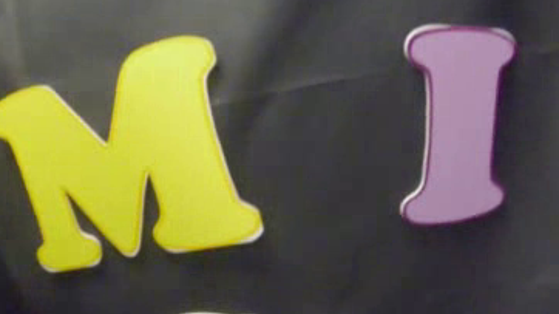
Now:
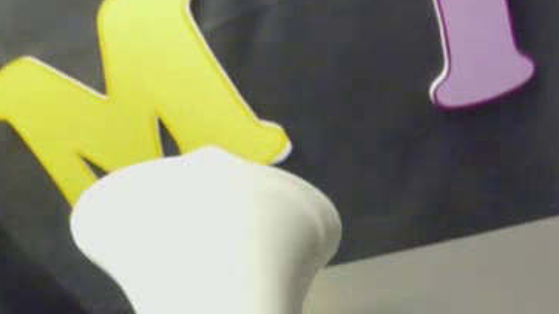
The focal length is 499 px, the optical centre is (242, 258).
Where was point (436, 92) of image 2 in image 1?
[406, 206]
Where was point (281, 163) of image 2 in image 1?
[252, 245]
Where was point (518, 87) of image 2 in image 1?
[483, 214]
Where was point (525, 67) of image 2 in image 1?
[495, 196]
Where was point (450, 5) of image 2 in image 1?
[440, 126]
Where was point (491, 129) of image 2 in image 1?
[450, 250]
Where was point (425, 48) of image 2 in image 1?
[407, 163]
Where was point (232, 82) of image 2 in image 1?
[225, 159]
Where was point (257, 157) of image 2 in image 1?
[226, 231]
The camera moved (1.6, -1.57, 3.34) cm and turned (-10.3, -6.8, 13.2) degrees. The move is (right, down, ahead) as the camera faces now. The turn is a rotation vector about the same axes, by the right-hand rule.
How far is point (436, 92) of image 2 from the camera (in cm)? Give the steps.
In image 1: (406, 206)
Lens distortion: too large to triangulate
Depth by eye ~ 55.3 cm
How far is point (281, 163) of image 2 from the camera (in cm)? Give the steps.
In image 1: (252, 245)
Lens distortion: too large to triangulate
Depth by eye ~ 64.7 cm
